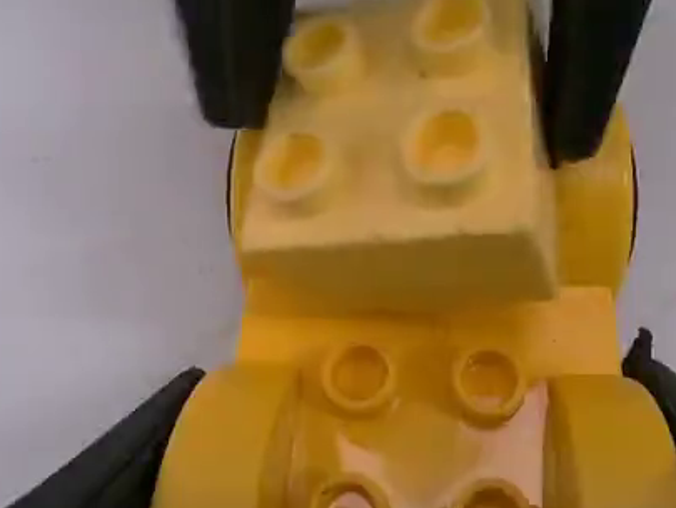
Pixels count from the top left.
Prompt: Looking at the yellow block near x=399, y=194, how wide is it (mm)? Answer in a sentence.
Response: The width of the yellow block near x=399, y=194 is 32 millimeters.

